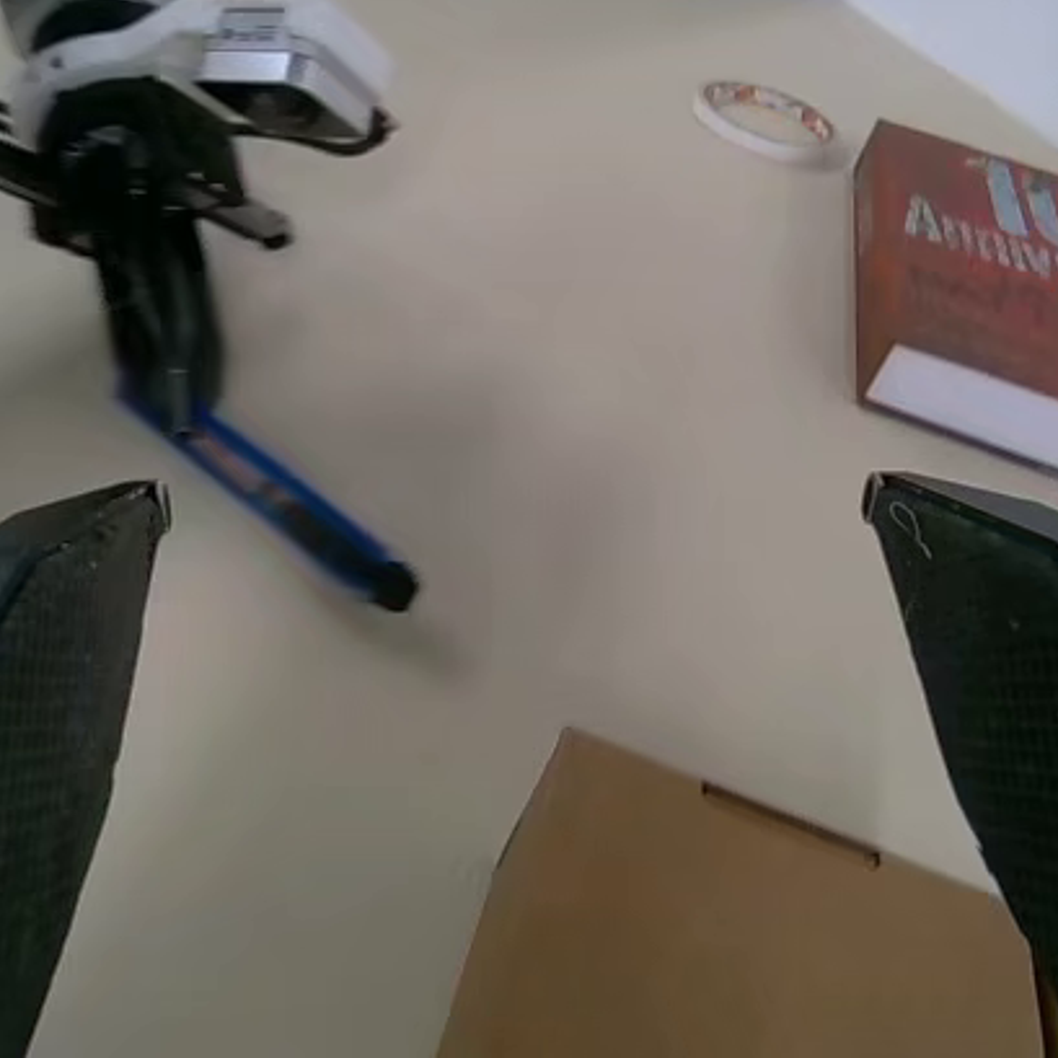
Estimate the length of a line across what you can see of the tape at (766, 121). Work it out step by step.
Actual span ≈ 8.8 cm
Edges: (696, 98), (833, 144)
Apparent span = √((833 - 696)² + (144 - 98)²) = 145 px
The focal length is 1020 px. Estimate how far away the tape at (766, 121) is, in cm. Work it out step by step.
Depth = focal length × actual span / apparent span = 1020 × 8.8 / 145 = 61.9 cm
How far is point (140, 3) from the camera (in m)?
0.31
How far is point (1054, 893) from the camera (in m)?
0.07
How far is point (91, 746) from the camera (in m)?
0.08
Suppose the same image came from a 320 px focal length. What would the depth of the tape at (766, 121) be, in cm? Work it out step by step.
Depth = focal length × actual span / apparent span = 320 × 8.8 / 145 = 19.4 cm
